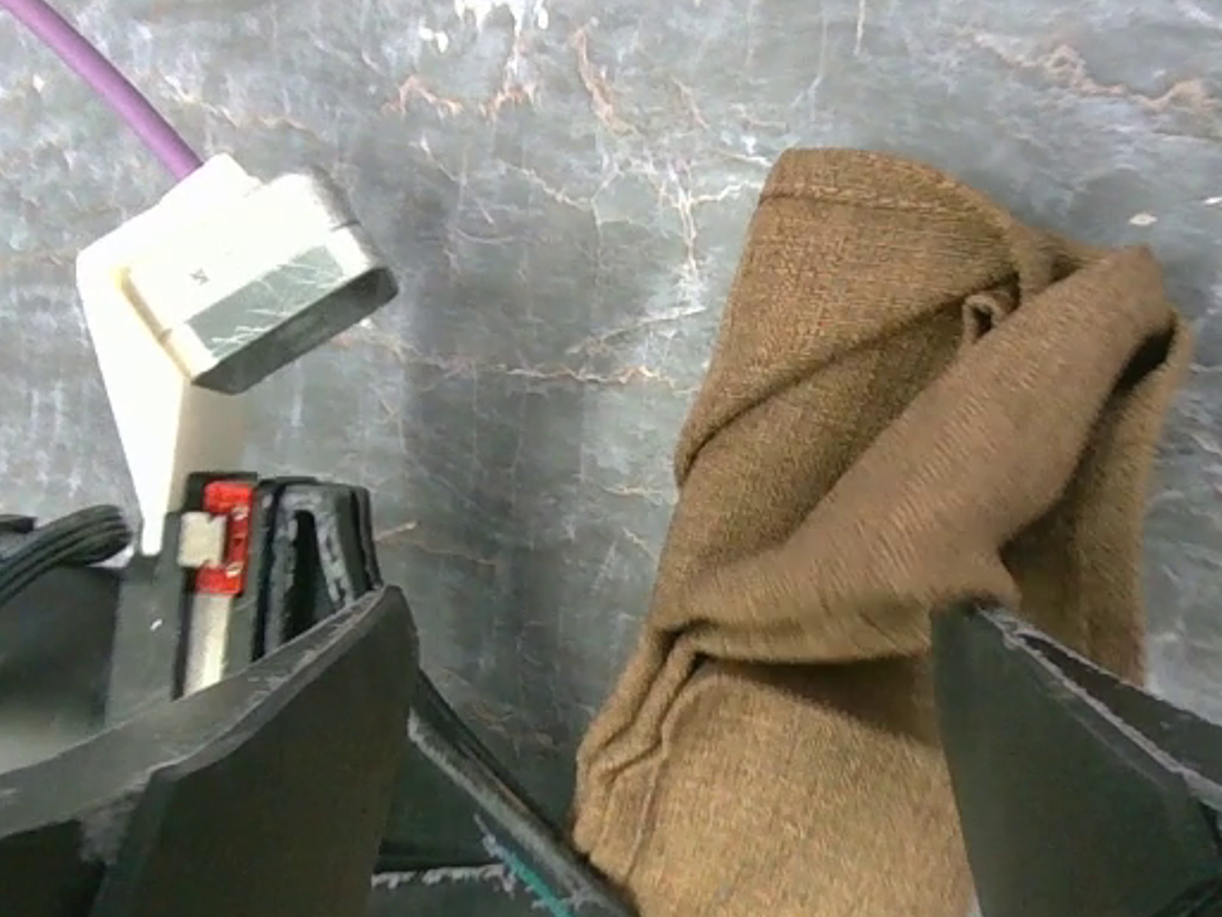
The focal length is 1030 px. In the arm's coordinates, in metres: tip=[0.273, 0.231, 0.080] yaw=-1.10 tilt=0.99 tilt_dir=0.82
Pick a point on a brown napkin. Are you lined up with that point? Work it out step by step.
Brown napkin: at (801, 880)
Going straight down, the gripper lands at: (772, 593)
Gap right in the image ≈ -0.003 m
Gap up in the image ≈ -0.058 m
Image right, in the arm's axes = (cos(yaw), sin(yaw)) = (cos(-1.10), sin(-1.10)) = (0.454, -0.891)
Image up, in the arm's axes = (-sin(yaw), cos(yaw)) = (0.891, 0.454)
Move = gap right × image right + gap up × image up = -0.003 × (0.454, -0.891) + (-0.058) × (0.891, 0.454) = (-0.053, -0.024) m
Target = tip + move = (0.273, 0.231) + (-0.053, -0.024) = (0.220, 0.207) m
Length of the move = √((-0.053)² + (-0.024)²) = 0.058 m
Lined up (within 0.02 m)? 0.058 ≥ 0.02, so no
